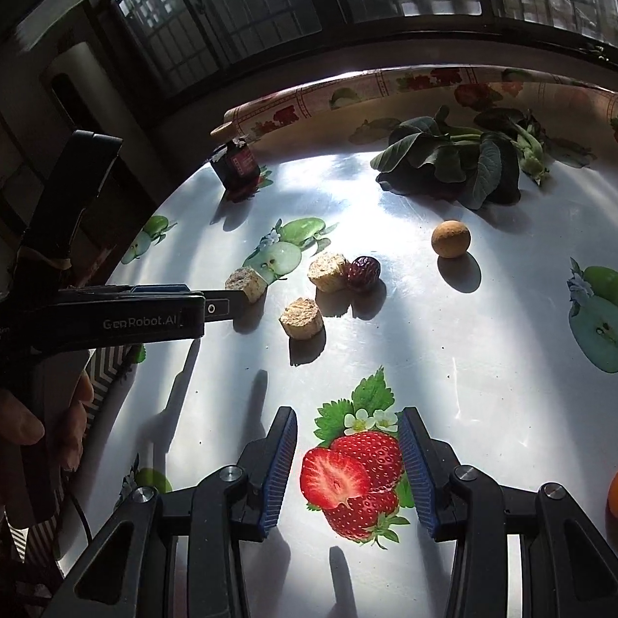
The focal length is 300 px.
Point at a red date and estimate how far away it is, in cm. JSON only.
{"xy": [363, 273], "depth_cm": 19.5}
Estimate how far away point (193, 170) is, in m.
1.563
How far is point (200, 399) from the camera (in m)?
0.203
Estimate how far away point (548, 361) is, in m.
0.148
